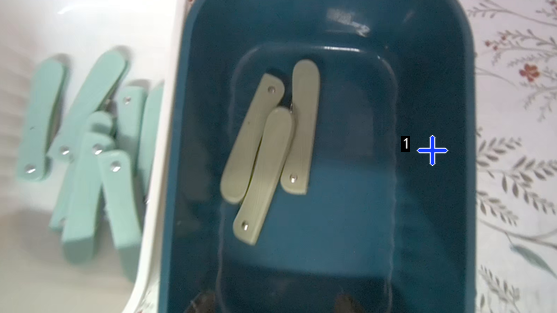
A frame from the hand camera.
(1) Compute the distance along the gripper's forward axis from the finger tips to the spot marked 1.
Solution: around 81 mm
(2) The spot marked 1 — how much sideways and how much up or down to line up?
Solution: right 101 mm and up 32 mm
